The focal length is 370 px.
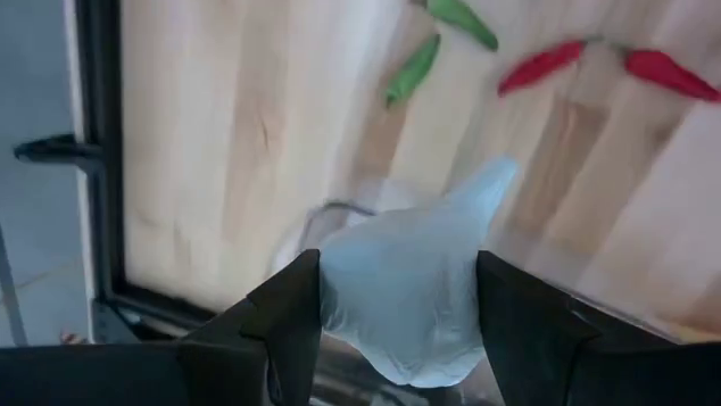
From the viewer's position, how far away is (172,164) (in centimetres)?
32.1

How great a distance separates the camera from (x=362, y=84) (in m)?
0.268

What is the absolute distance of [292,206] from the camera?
1.034 ft

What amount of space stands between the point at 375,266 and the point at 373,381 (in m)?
0.295

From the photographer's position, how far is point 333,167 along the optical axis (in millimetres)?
296

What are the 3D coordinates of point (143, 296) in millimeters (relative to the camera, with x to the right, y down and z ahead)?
(-221, 95, 374)

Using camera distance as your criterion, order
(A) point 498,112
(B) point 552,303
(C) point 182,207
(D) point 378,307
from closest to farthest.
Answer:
(B) point 552,303, (D) point 378,307, (A) point 498,112, (C) point 182,207

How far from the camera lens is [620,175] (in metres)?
0.259

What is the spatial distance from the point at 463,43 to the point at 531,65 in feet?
0.152

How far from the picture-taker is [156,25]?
27.7 centimetres

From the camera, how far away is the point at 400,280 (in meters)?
0.101

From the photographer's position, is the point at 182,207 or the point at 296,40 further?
the point at 182,207

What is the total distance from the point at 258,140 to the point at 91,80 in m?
0.136

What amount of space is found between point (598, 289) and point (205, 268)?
351 millimetres

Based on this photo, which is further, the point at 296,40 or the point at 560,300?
the point at 296,40

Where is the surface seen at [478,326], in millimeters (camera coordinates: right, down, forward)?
(33, 35, 102)

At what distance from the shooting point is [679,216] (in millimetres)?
262

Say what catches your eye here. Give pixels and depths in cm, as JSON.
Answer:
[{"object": "white garlic bulb", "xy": [412, 281], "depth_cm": 10.1}]
